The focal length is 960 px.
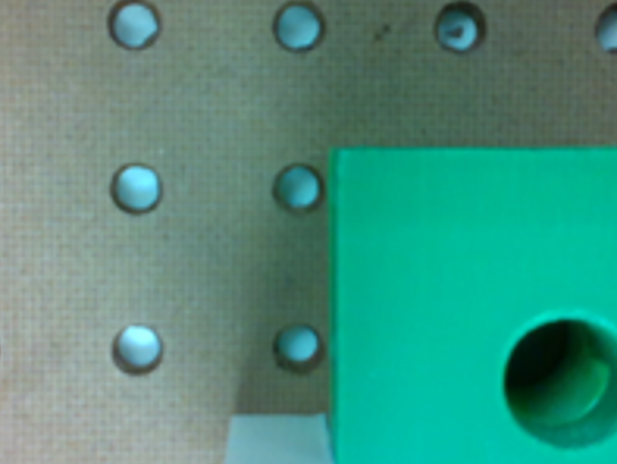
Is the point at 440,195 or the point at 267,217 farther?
the point at 267,217

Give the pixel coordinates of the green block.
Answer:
[568,352]

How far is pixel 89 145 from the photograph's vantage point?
5.85 inches

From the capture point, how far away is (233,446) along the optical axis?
14.3 centimetres

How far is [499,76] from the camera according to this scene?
0.151m

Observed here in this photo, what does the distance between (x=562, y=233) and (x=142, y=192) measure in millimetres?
67

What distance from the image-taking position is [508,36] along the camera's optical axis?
0.150 m

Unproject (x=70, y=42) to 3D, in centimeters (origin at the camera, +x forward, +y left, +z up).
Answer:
(14.7, 3.6, 2.9)

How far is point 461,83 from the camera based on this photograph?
0.494ft

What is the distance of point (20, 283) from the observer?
150 millimetres

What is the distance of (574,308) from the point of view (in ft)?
0.390

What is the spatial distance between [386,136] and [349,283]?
40mm

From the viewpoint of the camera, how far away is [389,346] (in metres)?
0.119

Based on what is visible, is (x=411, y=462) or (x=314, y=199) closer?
(x=411, y=462)

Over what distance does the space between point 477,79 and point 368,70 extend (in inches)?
0.69

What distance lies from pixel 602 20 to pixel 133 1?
0.243ft

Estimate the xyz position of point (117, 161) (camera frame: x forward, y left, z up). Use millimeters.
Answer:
(149, 30, 11)
